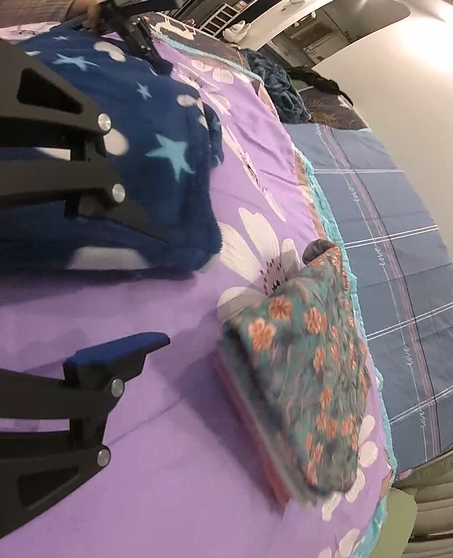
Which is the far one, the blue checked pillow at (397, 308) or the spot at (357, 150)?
the spot at (357, 150)
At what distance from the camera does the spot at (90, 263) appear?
around 4.9 inches
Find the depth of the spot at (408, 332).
around 26.2 inches
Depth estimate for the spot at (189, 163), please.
around 8.1 inches
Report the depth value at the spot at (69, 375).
around 2.4 inches
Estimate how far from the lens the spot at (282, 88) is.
around 37.0 inches
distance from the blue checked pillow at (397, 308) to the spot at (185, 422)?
around 32.4 inches
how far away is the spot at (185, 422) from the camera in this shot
around 6.0 inches
